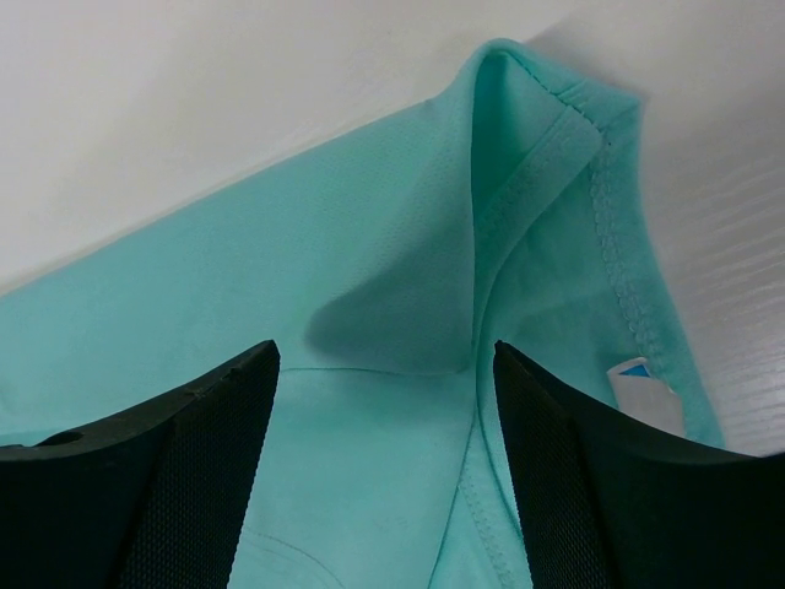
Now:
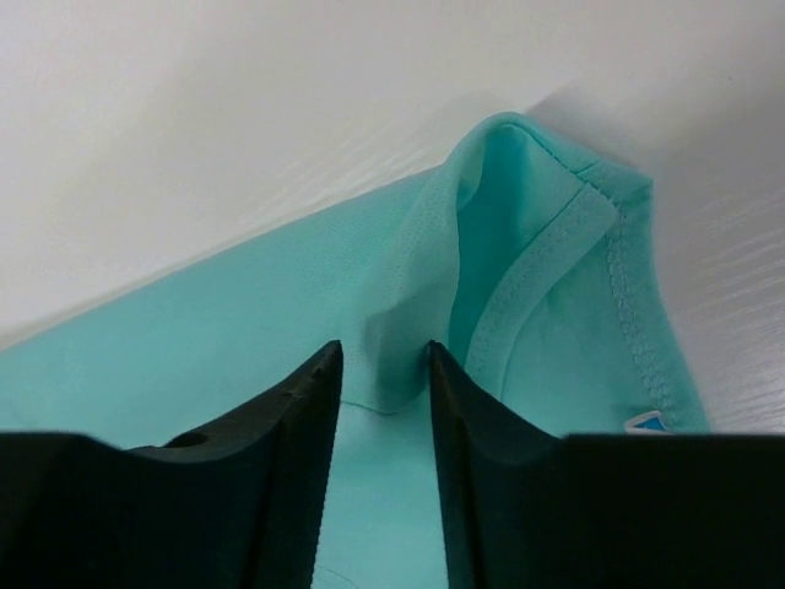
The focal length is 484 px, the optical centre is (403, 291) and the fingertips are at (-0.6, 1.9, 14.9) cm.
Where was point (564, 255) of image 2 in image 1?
[545, 189]
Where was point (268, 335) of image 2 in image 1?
[238, 292]
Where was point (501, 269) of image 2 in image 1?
[479, 207]
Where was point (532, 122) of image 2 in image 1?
[520, 45]
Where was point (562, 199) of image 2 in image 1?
[542, 125]
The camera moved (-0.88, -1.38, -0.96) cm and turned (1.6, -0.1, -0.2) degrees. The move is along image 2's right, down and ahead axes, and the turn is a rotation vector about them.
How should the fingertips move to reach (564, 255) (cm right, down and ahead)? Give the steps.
In image 1: (545, 189)
Lens distortion: small
Corrected for the turn = (545, 189) rotated by (-1.6, 0.1, 0.2) degrees = (545, 203)
Shift in y = 203 - 255 = -52 px
Pixels from centre = 203 - 291 = -88 px
Depth = (focal length · move down - pixels from centre · move ahead) / shift = (484 · (-1.38) - (-88) · (-0.96)) / (-52) = (-667.92 - 84.48) / (-52) = -752.4 / (-52) = 14.5 cm
Right of the camera = (x - centre x) · depth / focal length = (564 - 403) · 14.5 / 484 = 4.8 cm
Down from the camera = (y - centre y) · depth / focal length = (255 - 291) · 14.5 / 484 = -1.1 cm
From the fingertips = (right, down, depth) - fingertips = (4.8, -1.1, 14.5) - (-0.6, 1.9, 14.9) = (5.4, -3.0, -0.4) cm
If I closed now, would that point be between the fingertips? no
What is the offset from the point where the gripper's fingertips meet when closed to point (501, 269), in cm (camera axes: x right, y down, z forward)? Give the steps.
In image 1: (479, 207)
Lens distortion: small
Corrected for the turn = (479, 207) rotated by (-1.6, 0.1, 0.2) degrees = (480, 221)
Shift in y = 221 - 269 = -48 px
Pixels from centre = 221 - 291 = -70 px
Depth = (focal length · move down - pixels from centre · move ahead) / shift = (484 · (-1.38) - (-70) · (-0.96)) / (-48) = (-667.92 - 67.2) / (-48) = -735.12 / (-48) = 15.3 cm
Right of the camera = (x - centre x) · depth / focal length = (501 - 403) · 15.3 / 484 = 3.1 cm
Down from the camera = (y - centre y) · depth / focal length = (269 - 291) · 15.3 / 484 = -0.7 cm
From the fingertips = (right, down, depth) - fingertips = (3.1, -0.7, 15.3) - (-0.6, 1.9, 14.9) = (3.7, -2.6, 0.4) cm
If I closed now, would that point be between the fingertips? no
